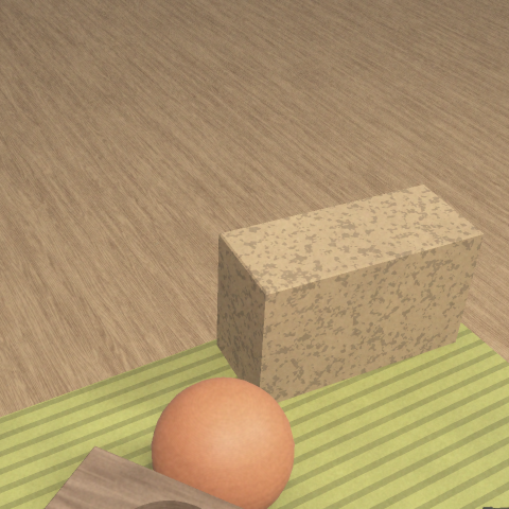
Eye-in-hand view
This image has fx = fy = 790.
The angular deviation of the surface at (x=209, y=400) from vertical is 80 degrees.
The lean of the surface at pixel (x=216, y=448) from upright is 53 degrees.
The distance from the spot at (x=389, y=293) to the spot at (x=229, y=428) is 11.2 centimetres.
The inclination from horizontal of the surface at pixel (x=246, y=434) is 34 degrees.
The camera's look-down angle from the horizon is 36 degrees.
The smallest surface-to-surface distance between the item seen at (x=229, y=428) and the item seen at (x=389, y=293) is 2.1 centimetres.
